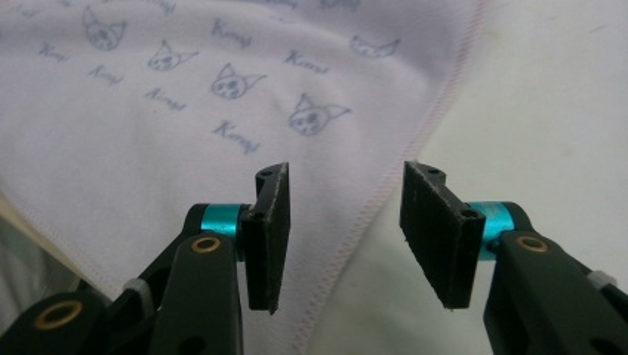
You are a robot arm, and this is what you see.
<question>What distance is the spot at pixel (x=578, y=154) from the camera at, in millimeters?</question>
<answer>132 millimeters or so.</answer>
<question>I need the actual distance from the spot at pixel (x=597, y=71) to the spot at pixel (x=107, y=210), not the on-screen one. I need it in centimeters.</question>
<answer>About 23.3 centimeters apart.</answer>
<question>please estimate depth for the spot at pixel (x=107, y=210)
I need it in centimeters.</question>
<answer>Approximately 13.0 centimeters.</answer>
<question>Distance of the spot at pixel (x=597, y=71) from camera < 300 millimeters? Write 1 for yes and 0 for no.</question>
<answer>1</answer>
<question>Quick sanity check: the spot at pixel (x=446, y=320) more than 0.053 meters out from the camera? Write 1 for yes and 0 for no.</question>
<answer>1</answer>
